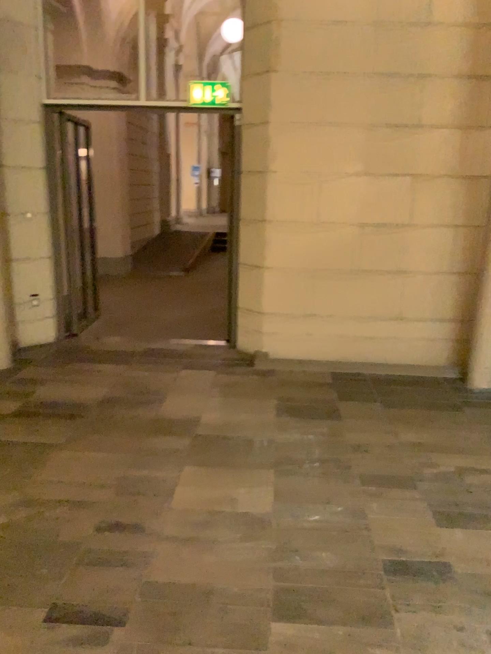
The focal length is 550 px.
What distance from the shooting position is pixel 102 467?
2967mm

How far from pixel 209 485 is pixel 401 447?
48.3 inches

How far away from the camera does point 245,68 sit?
455cm

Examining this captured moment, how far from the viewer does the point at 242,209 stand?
4828mm

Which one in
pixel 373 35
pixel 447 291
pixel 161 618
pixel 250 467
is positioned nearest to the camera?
pixel 161 618

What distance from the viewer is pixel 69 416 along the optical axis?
362 cm

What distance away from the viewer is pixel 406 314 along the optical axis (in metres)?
4.80

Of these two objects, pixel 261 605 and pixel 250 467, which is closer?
pixel 261 605

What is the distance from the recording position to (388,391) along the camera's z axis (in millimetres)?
4234

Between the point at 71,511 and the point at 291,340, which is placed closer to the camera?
the point at 71,511

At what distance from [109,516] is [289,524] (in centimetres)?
83

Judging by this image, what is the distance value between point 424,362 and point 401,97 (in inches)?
87.5

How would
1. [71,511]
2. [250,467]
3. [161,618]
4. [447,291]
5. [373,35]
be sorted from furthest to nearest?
1. [447,291]
2. [373,35]
3. [250,467]
4. [71,511]
5. [161,618]

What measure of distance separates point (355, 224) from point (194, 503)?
114 inches

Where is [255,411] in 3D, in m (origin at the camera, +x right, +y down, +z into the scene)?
(0.06, 0.59, 3.76)

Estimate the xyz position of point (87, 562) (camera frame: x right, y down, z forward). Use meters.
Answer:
(-0.65, 0.97, 2.24)

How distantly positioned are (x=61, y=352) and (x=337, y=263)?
259 cm

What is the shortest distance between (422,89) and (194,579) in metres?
3.98

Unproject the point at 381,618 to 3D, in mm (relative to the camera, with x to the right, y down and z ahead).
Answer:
(487, 1062, 1980)

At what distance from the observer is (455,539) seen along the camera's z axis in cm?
244

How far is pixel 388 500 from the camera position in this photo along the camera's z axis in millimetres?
2723

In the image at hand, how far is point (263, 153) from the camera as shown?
461 cm

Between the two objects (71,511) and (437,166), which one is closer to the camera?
(71,511)
